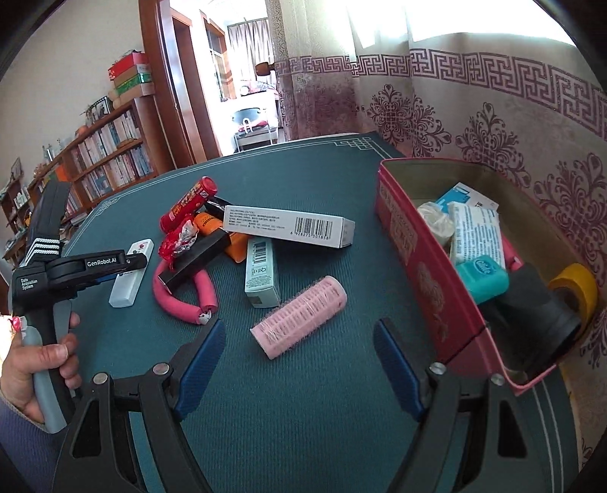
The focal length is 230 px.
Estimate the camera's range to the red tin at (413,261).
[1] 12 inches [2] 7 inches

[2]

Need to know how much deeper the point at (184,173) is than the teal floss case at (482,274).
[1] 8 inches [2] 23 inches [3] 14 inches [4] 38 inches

[3]

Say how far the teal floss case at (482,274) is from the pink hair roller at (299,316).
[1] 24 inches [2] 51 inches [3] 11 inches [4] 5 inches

[4]

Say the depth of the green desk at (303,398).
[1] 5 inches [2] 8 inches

[1]

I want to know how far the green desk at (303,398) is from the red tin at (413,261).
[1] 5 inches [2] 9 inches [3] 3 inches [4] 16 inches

[1]

